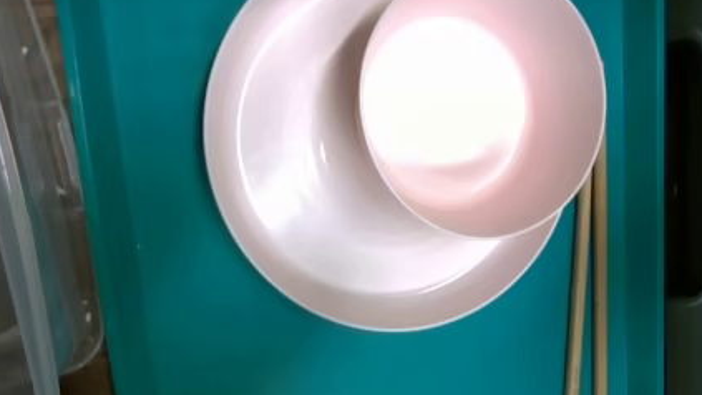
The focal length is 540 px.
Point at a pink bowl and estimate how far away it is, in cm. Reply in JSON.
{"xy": [482, 95], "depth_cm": 28.1}
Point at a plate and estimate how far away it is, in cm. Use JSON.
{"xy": [374, 269], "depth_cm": 27.7}
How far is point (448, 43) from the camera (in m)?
0.271
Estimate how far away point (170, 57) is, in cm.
24.6
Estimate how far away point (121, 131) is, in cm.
24.4
